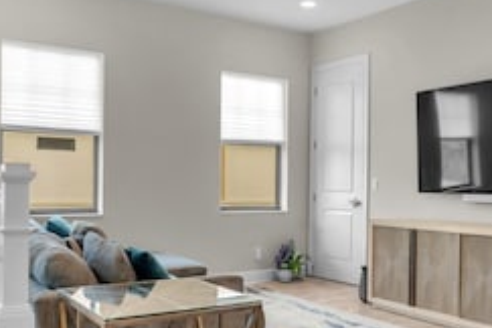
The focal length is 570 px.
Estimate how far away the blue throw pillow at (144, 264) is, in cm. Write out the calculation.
Edges: (125, 248), (169, 278)
True size ~ 26.1 cm
Apparent size = sqrt((169 - 125)**2 + (278 - 248)**2) = 53 px
Depth = focal length * true size / apparent size = 570 * 26.1 / 53 = 280.7 cm
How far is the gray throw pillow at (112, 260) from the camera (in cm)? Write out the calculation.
Edges: (85, 233), (135, 280)
True size ~ 32.6 cm
Apparent size = sqrt((135 - 85)**2 + (280 - 233)**2) = 69 px
Depth = focal length * true size / apparent size = 570 * 32.6 / 69 = 269.3 cm
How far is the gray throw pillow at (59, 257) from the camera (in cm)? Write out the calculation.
Edges: (30, 277), (96, 278)
True size ~ 29.0 cm
Apparent size = sqrt((96 - 30)**2 + (278 - 277)**2) = 66 px
Depth = focal length * true size / apparent size = 570 * 29.0 / 66 = 250.5 cm
